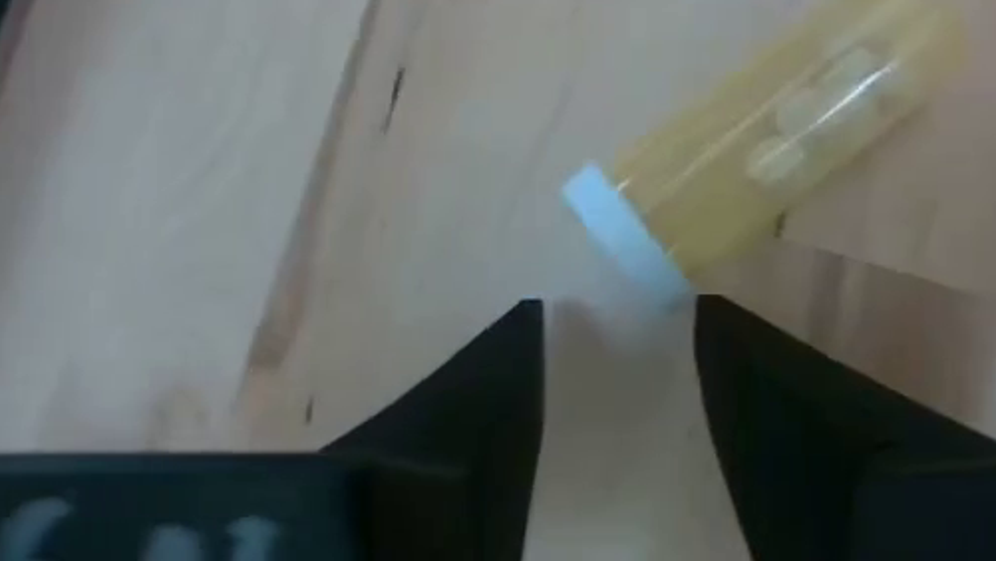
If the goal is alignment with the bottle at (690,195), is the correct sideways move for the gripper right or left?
Right
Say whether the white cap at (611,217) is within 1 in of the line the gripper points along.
Yes
